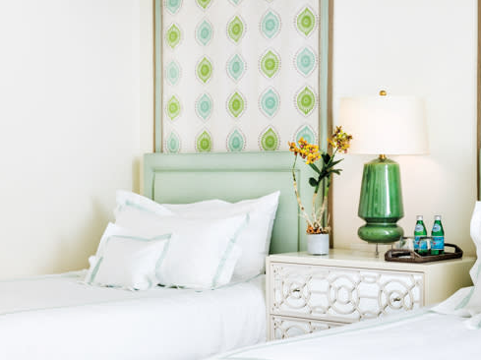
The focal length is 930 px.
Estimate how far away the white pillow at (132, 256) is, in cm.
411.7
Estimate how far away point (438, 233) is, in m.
3.82
